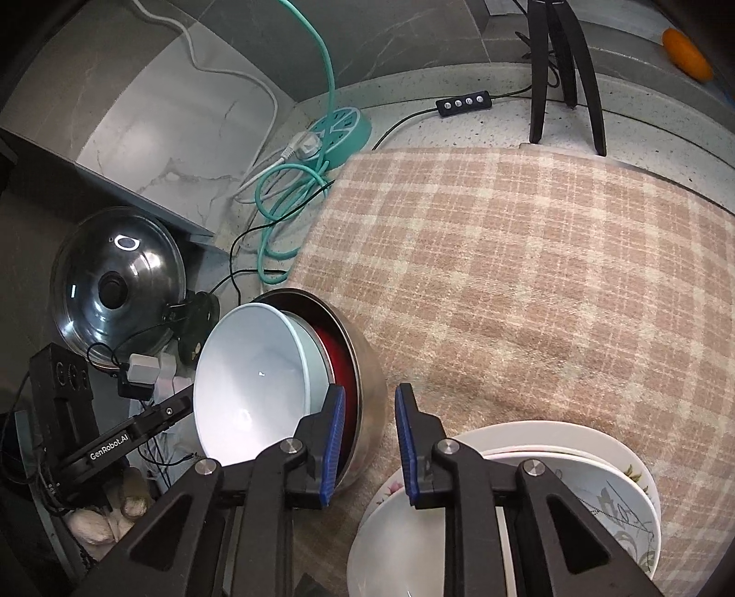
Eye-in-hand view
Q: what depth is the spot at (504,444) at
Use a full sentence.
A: The camera sees the spot at (504,444) at a depth of 0.123 metres.
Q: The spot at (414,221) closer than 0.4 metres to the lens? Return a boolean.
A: True
